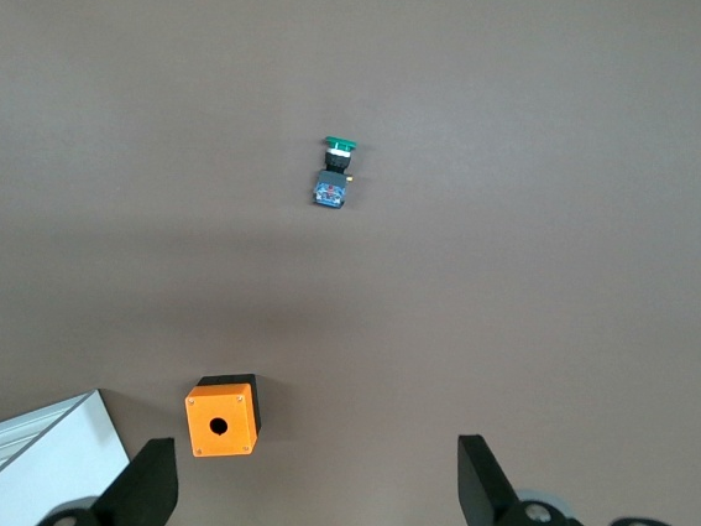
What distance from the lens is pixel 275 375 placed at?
621 millimetres

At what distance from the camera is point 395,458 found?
63.7 cm

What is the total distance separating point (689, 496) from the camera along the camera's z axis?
2.087 ft

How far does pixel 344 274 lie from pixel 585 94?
351 millimetres

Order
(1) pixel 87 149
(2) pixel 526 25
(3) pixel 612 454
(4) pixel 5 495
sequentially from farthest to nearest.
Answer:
(3) pixel 612 454, (1) pixel 87 149, (2) pixel 526 25, (4) pixel 5 495

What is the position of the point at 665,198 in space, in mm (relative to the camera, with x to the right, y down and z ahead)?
(378, -77, 571)

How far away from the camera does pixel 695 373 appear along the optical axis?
1.990ft

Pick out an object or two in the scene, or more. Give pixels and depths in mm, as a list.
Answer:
- button (335, 176): 551 mm

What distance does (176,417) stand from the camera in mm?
633

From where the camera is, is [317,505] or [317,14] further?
[317,505]

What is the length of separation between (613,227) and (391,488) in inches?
17.46

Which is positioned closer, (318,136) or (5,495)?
(5,495)

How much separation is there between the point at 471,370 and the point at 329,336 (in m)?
0.188

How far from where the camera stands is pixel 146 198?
58.5 cm

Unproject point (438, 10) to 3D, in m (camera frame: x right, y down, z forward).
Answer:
(0.099, -0.284, 0.541)

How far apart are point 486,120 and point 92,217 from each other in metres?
0.493

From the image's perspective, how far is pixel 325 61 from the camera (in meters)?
0.553

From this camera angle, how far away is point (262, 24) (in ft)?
1.798
